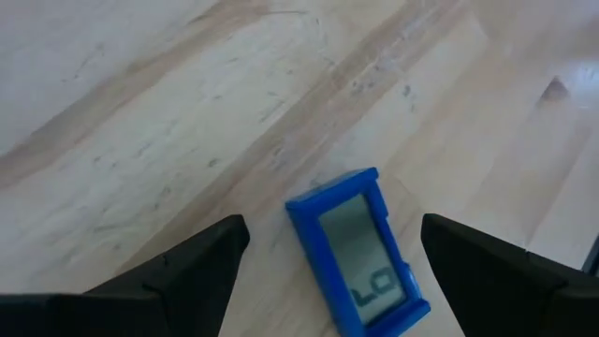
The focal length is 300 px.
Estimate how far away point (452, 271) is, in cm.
8.8
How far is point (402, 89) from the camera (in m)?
0.12
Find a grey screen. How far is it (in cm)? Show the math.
Pixel: (360, 248)
Edge pixels: (340, 268), (386, 250)
Span in the image = √((386 − 340)² + (268 − 250)²) = 49 px
Actual span ≈ 1.9 cm
Distance from the camera = focal length × actual span ÷ span in the image = 300 × 1.9 ÷ 49 = 11.6 cm
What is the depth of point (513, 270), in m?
0.07
